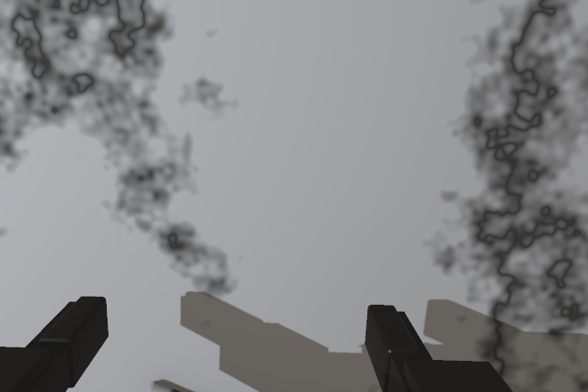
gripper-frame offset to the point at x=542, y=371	11.7 centimeters right, then 3.5 centimeters down, then 2.4 centimeters forward
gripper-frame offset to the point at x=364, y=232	4.6 centimeters right, then 2.0 centimeters up, then 2.9 centimeters forward
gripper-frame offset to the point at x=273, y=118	1.2 centimeters right, then 6.2 centimeters up, then 3.1 centimeters forward
